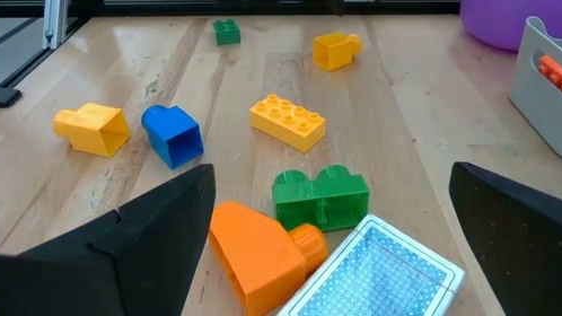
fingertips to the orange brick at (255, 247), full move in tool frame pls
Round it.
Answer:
Go 3 centimetres left, 9 centimetres down and 7 centimetres forward.
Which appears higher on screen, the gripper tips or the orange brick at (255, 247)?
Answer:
In the picture, the gripper tips appear higher than the orange brick at (255, 247).
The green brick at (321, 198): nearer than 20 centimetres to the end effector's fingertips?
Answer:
Yes
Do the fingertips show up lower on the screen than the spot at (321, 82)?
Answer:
Yes.
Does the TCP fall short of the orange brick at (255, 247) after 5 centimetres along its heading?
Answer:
Yes
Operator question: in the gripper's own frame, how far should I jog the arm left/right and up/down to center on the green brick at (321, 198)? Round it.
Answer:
To line the gripper up with the green brick at (321, 198) in its own frame, it should move 1 centimetre right and 8 centimetres down.
